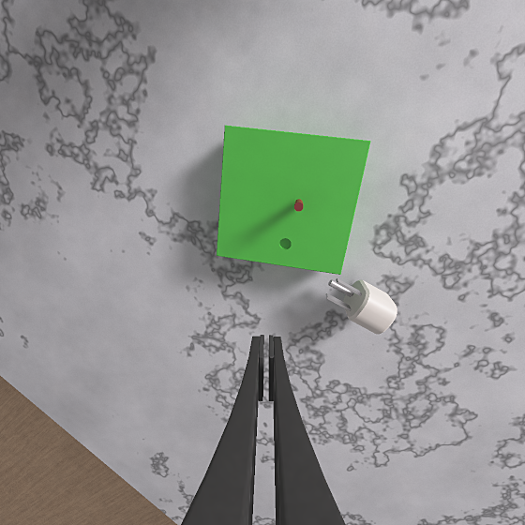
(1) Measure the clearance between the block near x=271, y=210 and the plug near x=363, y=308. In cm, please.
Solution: ~0.5 cm
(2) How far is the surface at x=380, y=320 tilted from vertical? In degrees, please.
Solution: ~89°
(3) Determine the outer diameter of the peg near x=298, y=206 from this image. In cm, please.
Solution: ~0.5 cm
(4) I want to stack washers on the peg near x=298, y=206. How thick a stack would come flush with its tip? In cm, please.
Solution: ~2.4 cm
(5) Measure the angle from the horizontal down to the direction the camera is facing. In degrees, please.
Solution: ~71°
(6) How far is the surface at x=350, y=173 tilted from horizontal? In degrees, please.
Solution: ~0°
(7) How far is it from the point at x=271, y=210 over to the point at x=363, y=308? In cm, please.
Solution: ~8.5 cm
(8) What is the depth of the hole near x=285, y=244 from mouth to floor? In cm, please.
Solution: ~0.3 cm
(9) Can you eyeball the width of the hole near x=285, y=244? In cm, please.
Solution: ~0.8 cm
